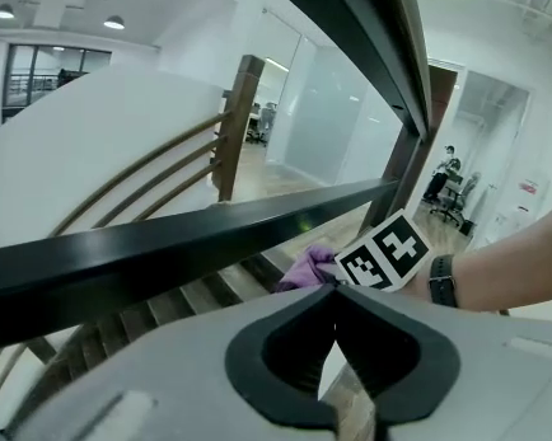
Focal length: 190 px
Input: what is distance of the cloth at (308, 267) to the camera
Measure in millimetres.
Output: 360mm
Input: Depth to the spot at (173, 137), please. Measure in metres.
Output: 1.319m
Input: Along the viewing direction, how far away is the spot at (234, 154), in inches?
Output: 63.4in
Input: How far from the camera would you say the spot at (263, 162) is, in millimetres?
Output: 3404mm
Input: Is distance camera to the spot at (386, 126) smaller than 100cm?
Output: Nope
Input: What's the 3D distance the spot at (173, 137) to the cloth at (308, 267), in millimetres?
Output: 1432mm
